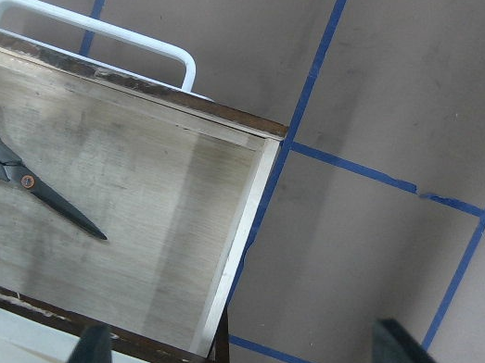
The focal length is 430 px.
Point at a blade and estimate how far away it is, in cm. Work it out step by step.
Location: (20, 173)
Edges: (7, 165), (99, 229)
Size in the image = sqrt((99 - 7)**2 + (229 - 165)**2) = 112 px
True size ~ 9.4 cm
Depth = focal length * true size / size in the image = 430 * 9.4 / 112 = 36.1 cm
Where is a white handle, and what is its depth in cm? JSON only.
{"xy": [4, 1], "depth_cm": 32.7}
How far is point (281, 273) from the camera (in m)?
0.494
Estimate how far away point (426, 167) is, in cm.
47.3
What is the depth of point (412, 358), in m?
0.117
